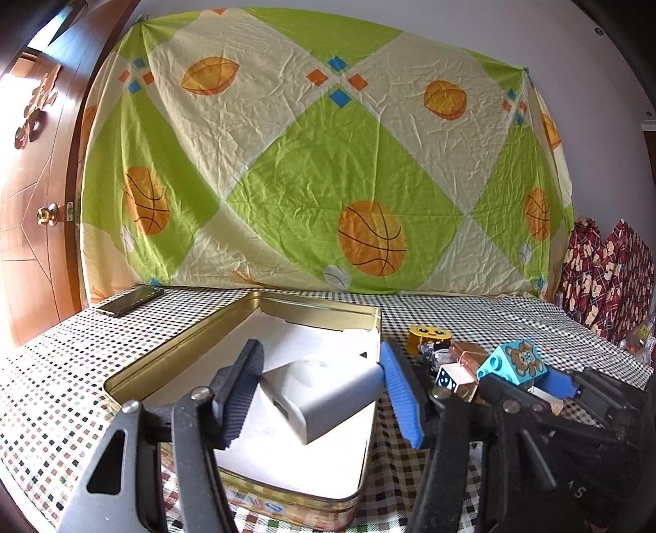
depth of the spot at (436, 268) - 53.9 centimeters
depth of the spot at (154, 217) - 45.7 centimeters
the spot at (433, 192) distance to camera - 49.3 centimeters
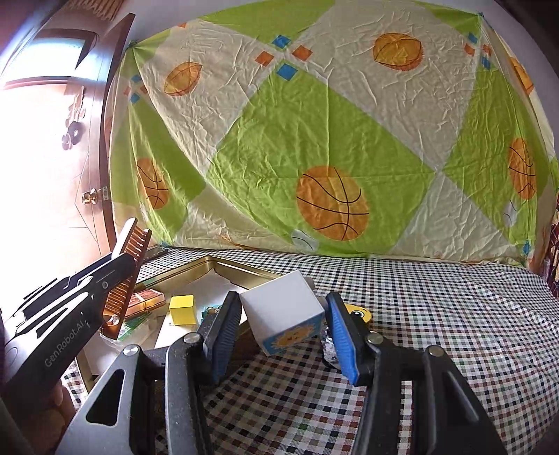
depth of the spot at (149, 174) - 53.3 centimeters
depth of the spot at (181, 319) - 21.9 centimeters
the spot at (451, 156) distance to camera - 32.6 centimeters
